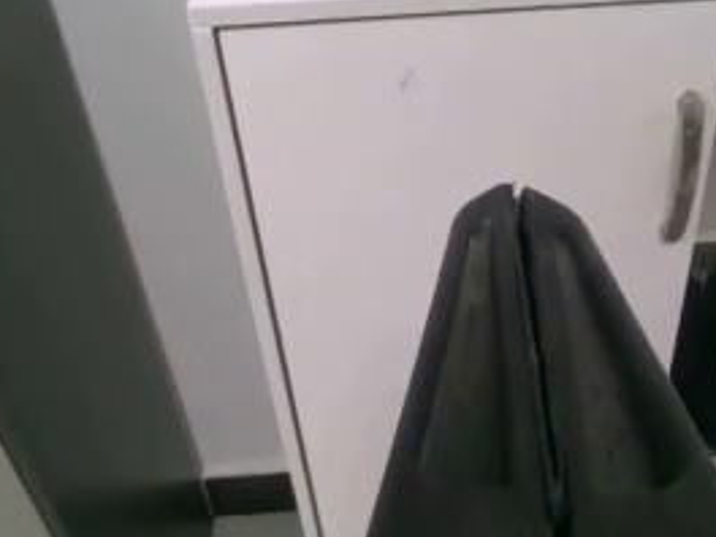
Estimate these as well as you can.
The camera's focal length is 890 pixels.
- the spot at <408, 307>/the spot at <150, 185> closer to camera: spot at <408, 307>
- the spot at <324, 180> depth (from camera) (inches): 18.9
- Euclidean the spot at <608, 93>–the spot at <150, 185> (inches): 19.2
